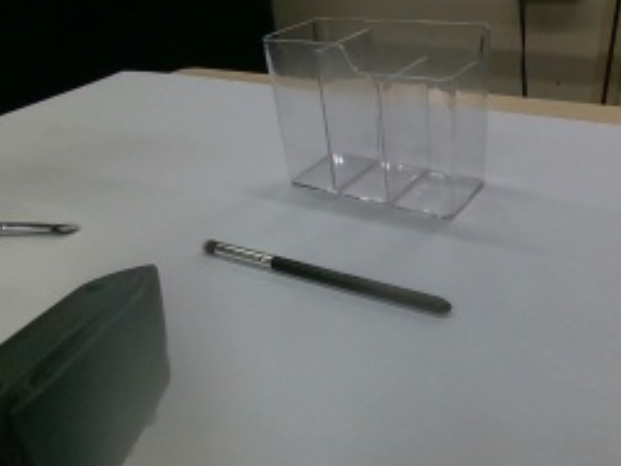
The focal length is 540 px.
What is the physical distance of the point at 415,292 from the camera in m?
0.256

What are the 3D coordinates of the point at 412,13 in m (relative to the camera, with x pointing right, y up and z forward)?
(0.304, 0.645, 1.563)

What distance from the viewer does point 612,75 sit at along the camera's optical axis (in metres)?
1.355

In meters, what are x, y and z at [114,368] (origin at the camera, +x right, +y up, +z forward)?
(-0.026, -0.018, 0.075)

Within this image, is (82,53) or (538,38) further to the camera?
(538,38)

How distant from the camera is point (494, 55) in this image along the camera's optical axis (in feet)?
4.894

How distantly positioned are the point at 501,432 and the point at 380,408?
47mm

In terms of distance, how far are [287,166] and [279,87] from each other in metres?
0.081

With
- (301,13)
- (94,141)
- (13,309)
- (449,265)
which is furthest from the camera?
(301,13)

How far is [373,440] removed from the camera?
0.643 feet

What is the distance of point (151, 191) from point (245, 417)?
0.238m

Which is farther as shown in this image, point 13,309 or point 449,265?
point 13,309

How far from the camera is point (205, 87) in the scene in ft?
2.047

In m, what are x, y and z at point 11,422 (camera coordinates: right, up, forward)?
(-0.030, -0.019, 0.058)

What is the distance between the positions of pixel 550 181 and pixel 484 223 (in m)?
0.068

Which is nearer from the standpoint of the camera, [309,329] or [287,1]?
[309,329]

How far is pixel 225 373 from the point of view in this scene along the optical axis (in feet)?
0.781

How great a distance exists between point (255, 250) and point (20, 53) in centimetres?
89.1

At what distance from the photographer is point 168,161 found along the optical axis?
17.91 inches

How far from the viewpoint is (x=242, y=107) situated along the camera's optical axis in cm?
54.7

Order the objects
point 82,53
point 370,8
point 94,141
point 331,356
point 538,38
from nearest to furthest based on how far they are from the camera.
point 331,356, point 94,141, point 82,53, point 538,38, point 370,8

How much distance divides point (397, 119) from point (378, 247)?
2.87 inches

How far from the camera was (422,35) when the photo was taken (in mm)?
324
